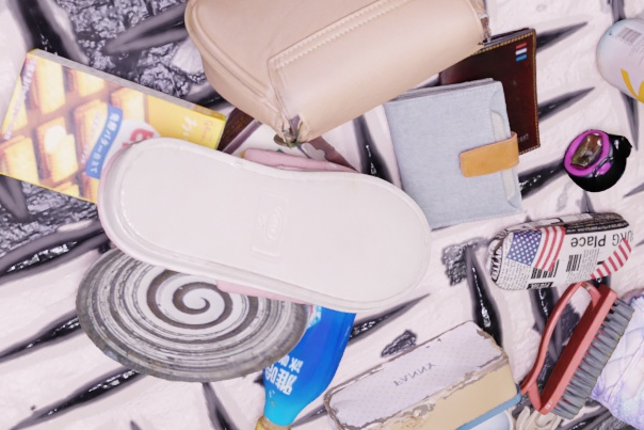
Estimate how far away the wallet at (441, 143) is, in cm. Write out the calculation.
Endpoints: (440, 86), (464, 223)
True size: about 12.0 cm
Apparent size = sqrt((464 - 440)^2 + (223 - 86)^2) = 139 px
Focal length: about 980 px
Distance = focal length * true size / apparent size = 980 * 12.0 / 139 = 84.6 cm
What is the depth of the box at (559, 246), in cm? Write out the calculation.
Endpoints: (487, 261), (630, 241)
True size: about 14.1 cm
Apparent size = sqrt((630 - 487)^2 + (261 - 241)^2) = 144 px
Distance = focal length * true size / apparent size = 980 * 14.1 / 144 = 96.0 cm
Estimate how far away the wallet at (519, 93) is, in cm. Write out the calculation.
Endpoints: (523, 28), (523, 153)
True size: about 11.1 cm
Apparent size = 153 - 28 = 125 px
Distance = focal length * true size / apparent size = 980 * 11.1 / 125 = 87.0 cm
